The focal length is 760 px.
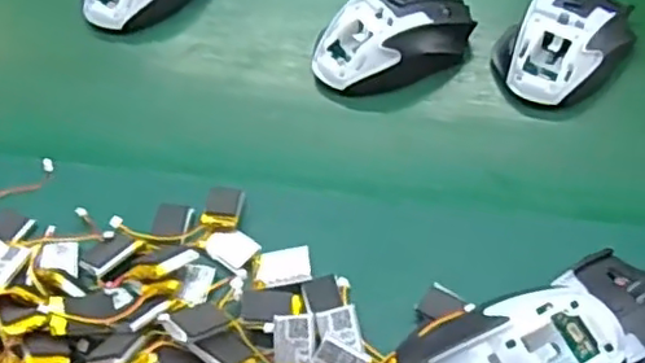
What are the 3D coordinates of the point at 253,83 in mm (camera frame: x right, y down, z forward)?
(-47, -67, 525)

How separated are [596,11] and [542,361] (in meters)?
0.273

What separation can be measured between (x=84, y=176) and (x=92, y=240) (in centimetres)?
3.9

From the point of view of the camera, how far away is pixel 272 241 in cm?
44.8

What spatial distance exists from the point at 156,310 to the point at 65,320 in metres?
0.043

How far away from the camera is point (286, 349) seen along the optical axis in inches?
15.06

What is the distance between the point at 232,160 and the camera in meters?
0.473

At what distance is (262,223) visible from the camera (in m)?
0.452

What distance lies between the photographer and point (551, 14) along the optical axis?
498mm

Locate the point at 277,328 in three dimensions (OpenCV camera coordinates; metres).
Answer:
(-0.022, 0.073, 0.384)

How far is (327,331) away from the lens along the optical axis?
1.253 feet

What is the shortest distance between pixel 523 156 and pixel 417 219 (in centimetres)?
8.1

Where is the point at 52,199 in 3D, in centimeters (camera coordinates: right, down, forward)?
(-15.2, 1.0, 44.3)

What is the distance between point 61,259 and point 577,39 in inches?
13.52

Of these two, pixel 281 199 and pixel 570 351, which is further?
pixel 281 199

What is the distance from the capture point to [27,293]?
1.281 feet

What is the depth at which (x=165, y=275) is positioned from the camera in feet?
1.306

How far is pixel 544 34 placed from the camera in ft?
1.632

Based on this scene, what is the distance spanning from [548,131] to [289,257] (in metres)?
0.193

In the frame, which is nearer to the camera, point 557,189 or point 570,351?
point 570,351
